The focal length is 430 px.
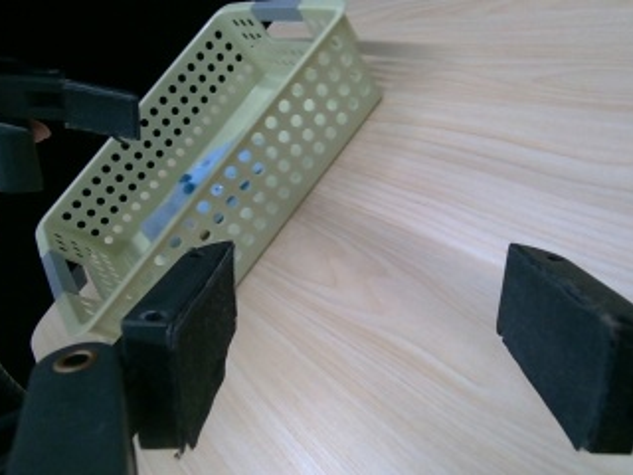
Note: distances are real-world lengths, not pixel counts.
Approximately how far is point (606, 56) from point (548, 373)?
0.866 ft

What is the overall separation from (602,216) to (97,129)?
0.874 feet

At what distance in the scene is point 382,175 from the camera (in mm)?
315

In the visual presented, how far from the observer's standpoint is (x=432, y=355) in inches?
8.96

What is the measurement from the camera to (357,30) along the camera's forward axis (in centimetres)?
43.8

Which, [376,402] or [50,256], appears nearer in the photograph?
[376,402]

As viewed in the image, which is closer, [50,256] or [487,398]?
[487,398]

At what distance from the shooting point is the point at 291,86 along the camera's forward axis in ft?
0.978

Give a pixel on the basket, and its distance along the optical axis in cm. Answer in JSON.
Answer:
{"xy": [234, 149], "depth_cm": 28.7}

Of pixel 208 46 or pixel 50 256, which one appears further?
pixel 208 46

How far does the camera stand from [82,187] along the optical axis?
1.391 feet

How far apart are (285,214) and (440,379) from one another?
0.175 metres

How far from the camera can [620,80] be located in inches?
9.66

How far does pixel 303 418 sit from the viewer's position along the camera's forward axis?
25.2 cm

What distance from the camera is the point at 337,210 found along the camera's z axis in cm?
32.3

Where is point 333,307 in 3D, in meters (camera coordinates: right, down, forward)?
(0.011, 0.046, 0.280)

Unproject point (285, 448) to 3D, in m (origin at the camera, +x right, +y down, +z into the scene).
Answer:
(-0.018, 0.122, 0.248)

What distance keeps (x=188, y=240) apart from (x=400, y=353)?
0.521 ft
